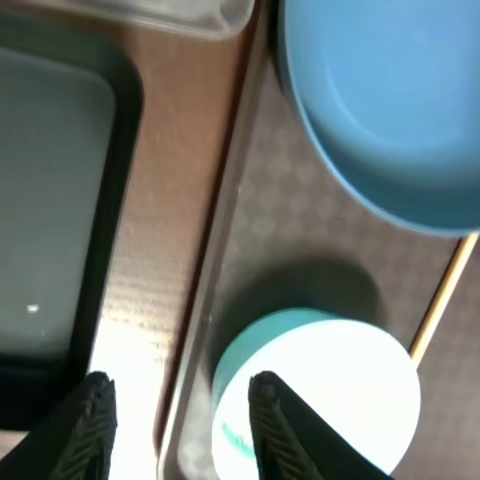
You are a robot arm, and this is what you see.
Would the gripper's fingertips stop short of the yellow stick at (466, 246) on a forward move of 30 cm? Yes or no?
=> No.
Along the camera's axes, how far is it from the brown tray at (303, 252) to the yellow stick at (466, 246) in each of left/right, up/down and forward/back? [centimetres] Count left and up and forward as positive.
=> -11.1, 0.4, 1.9
